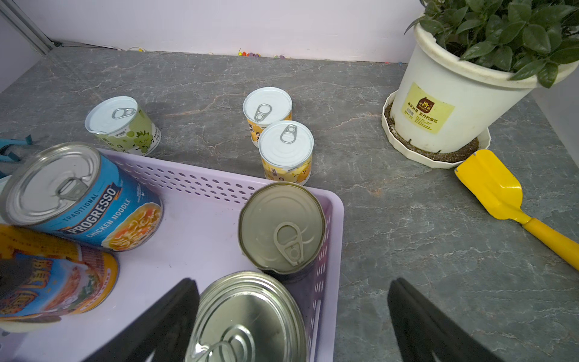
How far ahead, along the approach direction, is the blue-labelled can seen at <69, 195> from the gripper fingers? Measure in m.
0.094 meters

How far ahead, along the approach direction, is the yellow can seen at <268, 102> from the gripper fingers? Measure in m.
0.264 meters

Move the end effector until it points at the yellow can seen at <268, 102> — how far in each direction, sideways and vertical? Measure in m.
0.037 meters to the left; 0.043 meters up

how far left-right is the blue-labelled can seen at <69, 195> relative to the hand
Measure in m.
0.204 meters to the left

